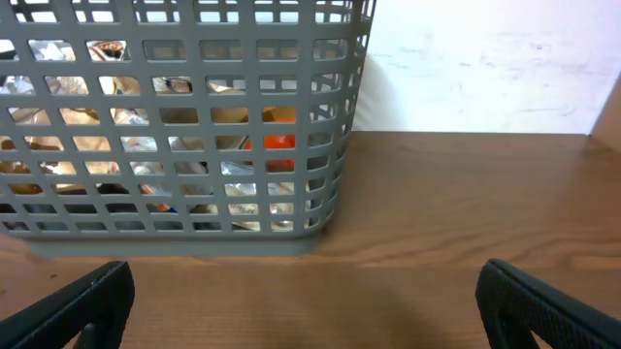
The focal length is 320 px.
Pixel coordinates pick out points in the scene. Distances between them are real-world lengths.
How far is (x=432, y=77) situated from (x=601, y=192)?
12.05 inches

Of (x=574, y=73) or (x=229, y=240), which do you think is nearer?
(x=229, y=240)

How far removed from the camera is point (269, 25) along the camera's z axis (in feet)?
0.636

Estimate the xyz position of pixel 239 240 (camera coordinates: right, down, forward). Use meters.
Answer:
(-0.070, 0.069, 0.321)

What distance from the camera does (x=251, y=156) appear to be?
250mm

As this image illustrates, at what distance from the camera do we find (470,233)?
0.367 metres

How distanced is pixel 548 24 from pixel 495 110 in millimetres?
156

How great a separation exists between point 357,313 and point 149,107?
0.771ft

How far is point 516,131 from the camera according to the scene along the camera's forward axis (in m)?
0.624

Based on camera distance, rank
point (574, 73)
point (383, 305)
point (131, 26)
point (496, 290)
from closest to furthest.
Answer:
point (496, 290)
point (131, 26)
point (383, 305)
point (574, 73)

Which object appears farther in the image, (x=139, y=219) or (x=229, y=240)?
(x=229, y=240)

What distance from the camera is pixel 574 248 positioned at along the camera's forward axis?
1.140ft

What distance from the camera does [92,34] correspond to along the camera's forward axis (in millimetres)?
191

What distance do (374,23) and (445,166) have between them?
0.265m

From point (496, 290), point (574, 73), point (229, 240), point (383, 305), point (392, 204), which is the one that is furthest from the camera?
point (574, 73)

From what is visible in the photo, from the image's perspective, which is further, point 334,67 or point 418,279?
point 418,279

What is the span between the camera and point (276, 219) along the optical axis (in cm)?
29.5

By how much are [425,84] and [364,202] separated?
11.58 inches

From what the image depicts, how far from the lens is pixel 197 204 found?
27.7 cm

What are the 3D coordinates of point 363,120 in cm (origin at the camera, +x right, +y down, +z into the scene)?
(10.9, -10.2, 61.6)

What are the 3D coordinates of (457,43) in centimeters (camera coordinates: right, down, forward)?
(25.9, -22.5, 54.0)

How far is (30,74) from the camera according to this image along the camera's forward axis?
8.17 inches

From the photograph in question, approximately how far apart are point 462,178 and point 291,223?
298 millimetres
